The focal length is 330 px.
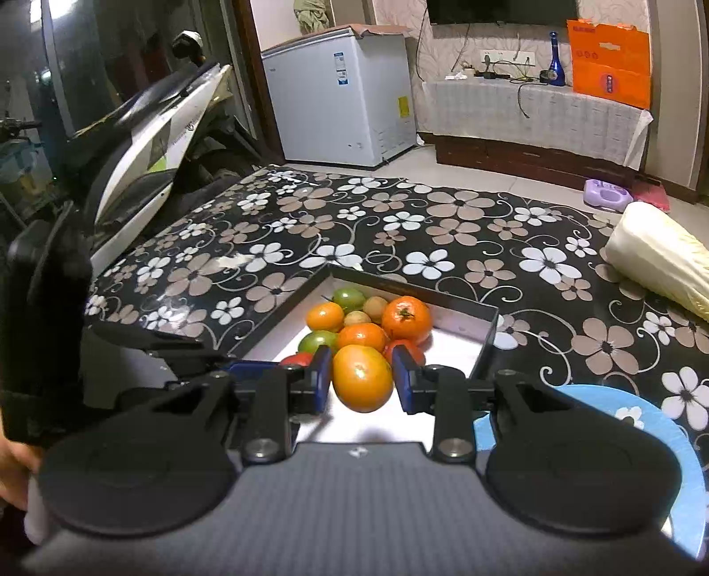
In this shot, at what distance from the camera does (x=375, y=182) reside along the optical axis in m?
0.576

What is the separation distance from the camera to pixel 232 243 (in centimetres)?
48.4

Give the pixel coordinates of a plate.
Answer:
(621,412)

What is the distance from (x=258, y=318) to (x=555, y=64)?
1.866 m

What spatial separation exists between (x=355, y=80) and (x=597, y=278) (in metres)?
1.668

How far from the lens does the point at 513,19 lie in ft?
4.249

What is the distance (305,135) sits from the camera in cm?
202.9

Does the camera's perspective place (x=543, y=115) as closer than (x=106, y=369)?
No

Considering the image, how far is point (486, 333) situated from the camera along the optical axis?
254mm

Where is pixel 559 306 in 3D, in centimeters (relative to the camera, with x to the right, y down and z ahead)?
(19.6, 3.3, 28.0)

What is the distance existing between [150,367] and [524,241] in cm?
40.0

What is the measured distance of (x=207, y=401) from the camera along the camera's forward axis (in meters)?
0.070

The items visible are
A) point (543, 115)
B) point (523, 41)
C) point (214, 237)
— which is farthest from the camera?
point (523, 41)

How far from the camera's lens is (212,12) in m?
1.616

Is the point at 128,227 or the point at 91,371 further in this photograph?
the point at 128,227

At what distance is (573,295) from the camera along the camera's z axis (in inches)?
11.30

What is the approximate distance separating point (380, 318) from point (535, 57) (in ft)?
6.440

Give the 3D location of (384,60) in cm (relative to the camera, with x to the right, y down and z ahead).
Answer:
(14.6, -124.4, 163.9)
